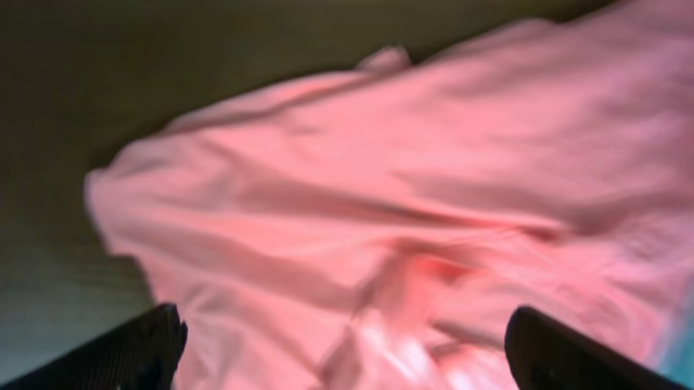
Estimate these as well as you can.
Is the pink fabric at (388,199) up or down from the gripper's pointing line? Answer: Move the gripper down.
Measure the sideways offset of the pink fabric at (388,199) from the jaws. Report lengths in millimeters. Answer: I'd say 39 millimeters right.
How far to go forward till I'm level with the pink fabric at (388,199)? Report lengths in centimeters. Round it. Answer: Roughly 22 centimeters.
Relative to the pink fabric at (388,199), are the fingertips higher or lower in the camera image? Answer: In the camera image, the fingertips appear lower than the pink fabric at (388,199).
